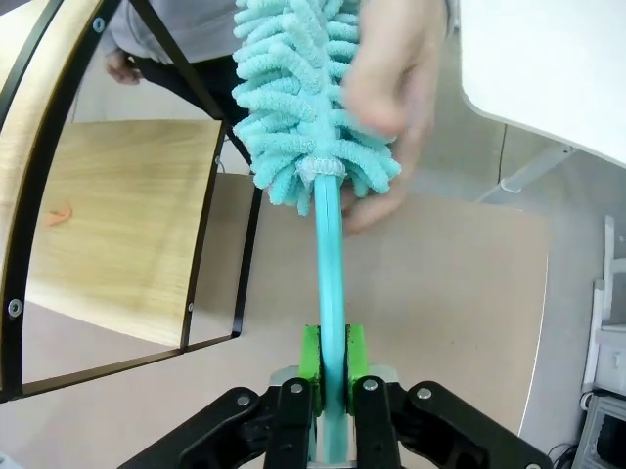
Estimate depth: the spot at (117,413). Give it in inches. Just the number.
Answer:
16.6
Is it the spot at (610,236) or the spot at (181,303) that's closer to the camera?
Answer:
spot at (181,303)
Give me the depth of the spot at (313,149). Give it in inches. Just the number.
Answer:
5.0
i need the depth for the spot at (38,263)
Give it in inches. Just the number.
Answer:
11.4
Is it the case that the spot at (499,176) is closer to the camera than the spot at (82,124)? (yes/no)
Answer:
no
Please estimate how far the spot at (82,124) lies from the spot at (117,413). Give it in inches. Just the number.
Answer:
15.7
